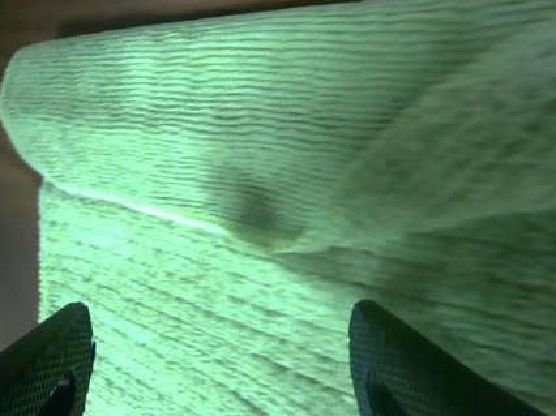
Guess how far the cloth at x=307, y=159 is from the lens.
107 millimeters
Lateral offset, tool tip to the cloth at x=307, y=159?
23 millimeters right
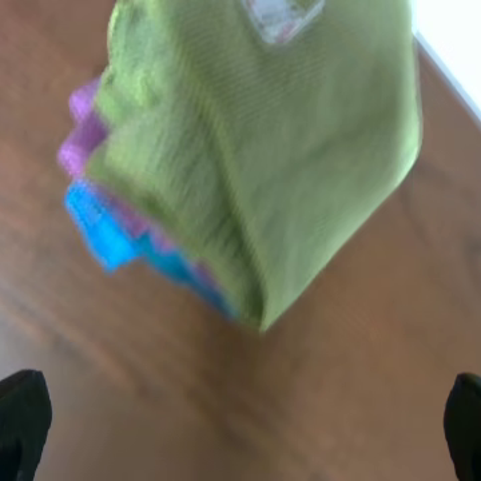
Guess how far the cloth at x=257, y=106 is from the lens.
162 millimeters
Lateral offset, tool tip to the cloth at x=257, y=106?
6 millimeters right
